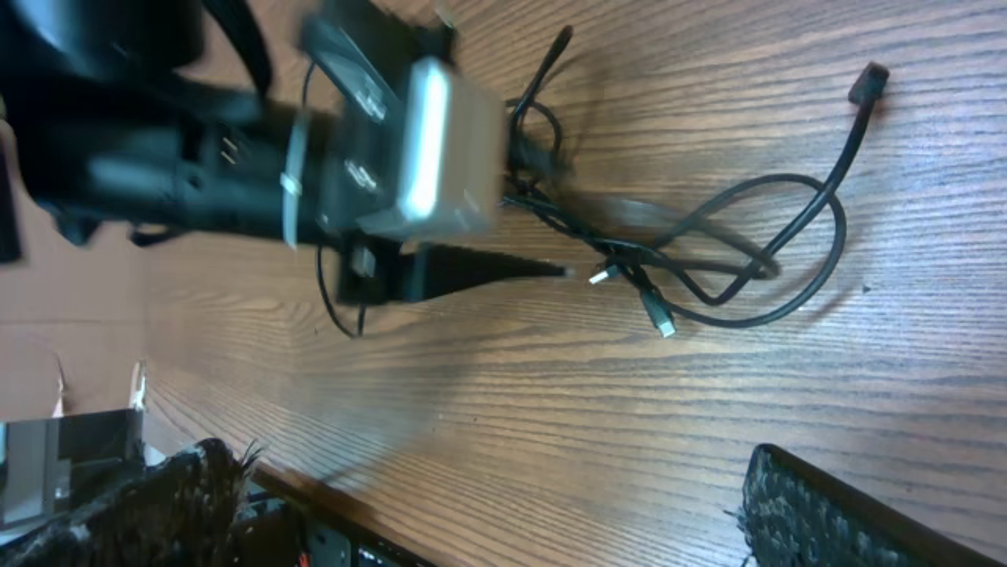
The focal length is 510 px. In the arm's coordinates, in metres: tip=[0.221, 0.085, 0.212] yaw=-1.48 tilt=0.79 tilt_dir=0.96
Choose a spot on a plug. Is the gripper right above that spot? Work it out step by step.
Plug: at (655, 306)
Where the gripper would land: (756, 362)
Error right in the image ≈ -0.051 m
Error up in the image ≈ 0.030 m
Image right, in the arm's axes = (cos(yaw), sin(yaw)) = (cos(-1.48), sin(-1.48)) = (0.091, -0.996)
Image up, in the arm's axes = (-sin(yaw), cos(yaw)) = (0.996, 0.091)
Move = error right × image right + error up × image up = -0.051 × (0.091, -0.996) + 0.030 × (0.996, 0.091) = (0.025, 0.054) m
Target = tip + move = (0.221, 0.085) + (0.025, 0.054) = (0.246, 0.139) m
Length of the move = √(0.025² + 0.054²) = 0.060 m
Lined up (within 0.02 m)? 0.060 ≥ 0.02, so no
